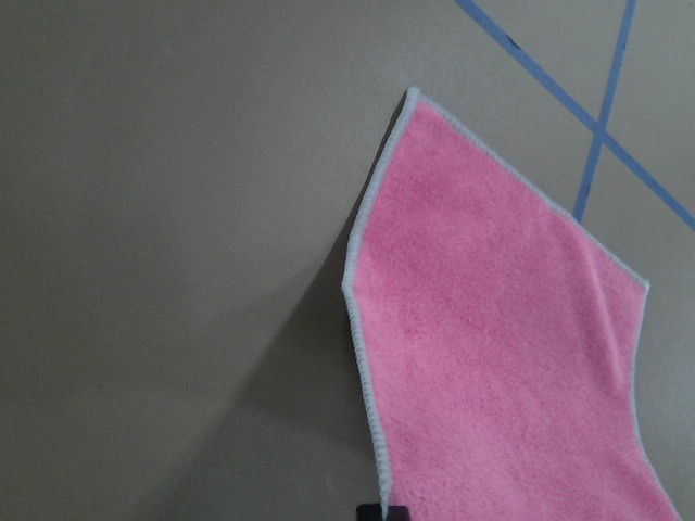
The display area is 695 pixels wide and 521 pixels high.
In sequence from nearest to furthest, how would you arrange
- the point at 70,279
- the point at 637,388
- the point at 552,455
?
the point at 70,279
the point at 552,455
the point at 637,388

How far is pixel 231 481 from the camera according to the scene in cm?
21.8

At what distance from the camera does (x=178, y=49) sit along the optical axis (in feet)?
0.72

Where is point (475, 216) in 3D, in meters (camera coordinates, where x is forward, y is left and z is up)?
(0.289, -0.073, 0.026)

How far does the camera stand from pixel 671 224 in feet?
1.33

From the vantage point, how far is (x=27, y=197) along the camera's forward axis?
7.40 inches

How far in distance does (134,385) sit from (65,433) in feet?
0.09

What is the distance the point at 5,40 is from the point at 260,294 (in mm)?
138

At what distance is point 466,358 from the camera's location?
0.905 feet

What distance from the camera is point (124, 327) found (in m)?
0.20

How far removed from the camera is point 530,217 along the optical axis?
315 mm

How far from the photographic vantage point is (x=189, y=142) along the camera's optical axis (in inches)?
8.62

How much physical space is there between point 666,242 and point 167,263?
1.241 ft

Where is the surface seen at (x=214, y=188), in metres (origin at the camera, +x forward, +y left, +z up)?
(0.223, 0.059, 0.033)

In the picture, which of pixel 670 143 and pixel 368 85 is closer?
pixel 368 85

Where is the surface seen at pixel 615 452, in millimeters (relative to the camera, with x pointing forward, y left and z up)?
(334, -178, -126)

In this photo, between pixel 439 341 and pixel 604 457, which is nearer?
pixel 439 341

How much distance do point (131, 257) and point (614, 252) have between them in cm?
32.2

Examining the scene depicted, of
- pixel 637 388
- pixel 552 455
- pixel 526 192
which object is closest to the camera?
pixel 552 455

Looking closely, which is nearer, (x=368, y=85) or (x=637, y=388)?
(x=368, y=85)

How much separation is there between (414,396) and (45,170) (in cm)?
18.6

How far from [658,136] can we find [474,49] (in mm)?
200

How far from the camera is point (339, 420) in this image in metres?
0.24
